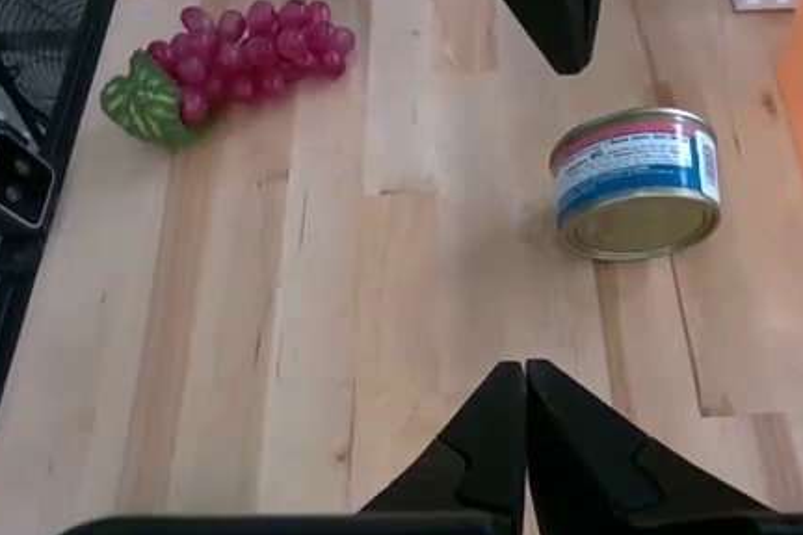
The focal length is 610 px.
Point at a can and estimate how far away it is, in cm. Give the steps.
Position in the image: (634, 162)
Edge pixels: (557, 193), (716, 174)
Size in the image = √((716 - 557)² + (193 - 174)²) = 160 px
Real size ≈ 7.4 cm
Distance from the camera = focal length × real size / size in the image = 610 × 7.4 / 160 = 28.2 cm
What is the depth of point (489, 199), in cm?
36.1
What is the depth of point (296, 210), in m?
0.360
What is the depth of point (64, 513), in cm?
29.2
